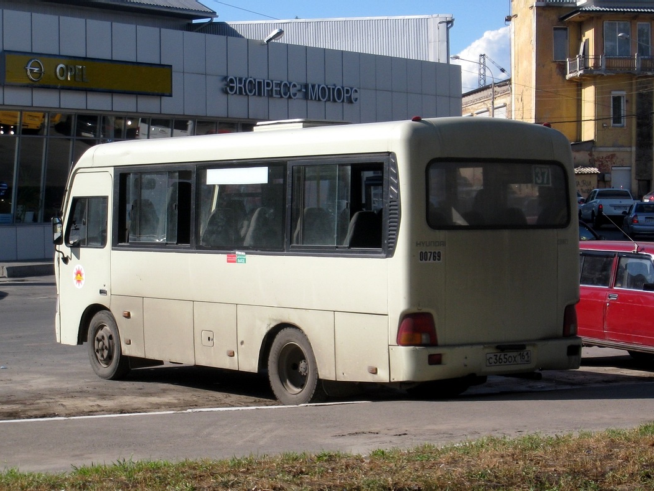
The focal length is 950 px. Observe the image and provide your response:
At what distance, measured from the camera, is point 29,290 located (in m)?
23.1

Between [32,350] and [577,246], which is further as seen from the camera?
[32,350]

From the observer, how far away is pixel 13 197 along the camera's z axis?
97.6ft

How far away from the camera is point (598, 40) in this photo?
61515 mm

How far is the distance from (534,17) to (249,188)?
5663 cm

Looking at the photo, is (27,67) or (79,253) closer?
(79,253)

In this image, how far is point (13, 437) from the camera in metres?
7.27

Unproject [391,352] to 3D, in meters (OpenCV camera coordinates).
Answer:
(0.58, 0.95, 8.42)

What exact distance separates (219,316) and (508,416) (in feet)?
11.2

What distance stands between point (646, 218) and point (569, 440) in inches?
1366

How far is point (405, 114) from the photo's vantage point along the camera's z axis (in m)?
38.8

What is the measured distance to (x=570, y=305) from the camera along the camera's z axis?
942 centimetres

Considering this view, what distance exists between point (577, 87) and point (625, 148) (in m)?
5.38

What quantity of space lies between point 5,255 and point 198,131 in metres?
8.06

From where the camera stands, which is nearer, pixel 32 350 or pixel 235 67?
pixel 32 350

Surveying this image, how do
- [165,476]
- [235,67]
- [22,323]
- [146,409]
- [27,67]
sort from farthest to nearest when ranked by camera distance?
[235,67]
[27,67]
[22,323]
[146,409]
[165,476]

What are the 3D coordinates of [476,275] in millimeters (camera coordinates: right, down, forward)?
(1377, 281, 8746)

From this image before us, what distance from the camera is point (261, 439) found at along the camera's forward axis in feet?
23.2

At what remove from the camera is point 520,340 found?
29.6 ft

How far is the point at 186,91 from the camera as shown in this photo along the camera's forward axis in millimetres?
32363

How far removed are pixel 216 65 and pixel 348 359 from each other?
25629mm

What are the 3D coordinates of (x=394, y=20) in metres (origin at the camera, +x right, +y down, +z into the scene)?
(3.41, -11.34, 47.95)

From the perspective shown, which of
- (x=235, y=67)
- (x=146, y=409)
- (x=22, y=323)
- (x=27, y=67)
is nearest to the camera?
(x=146, y=409)
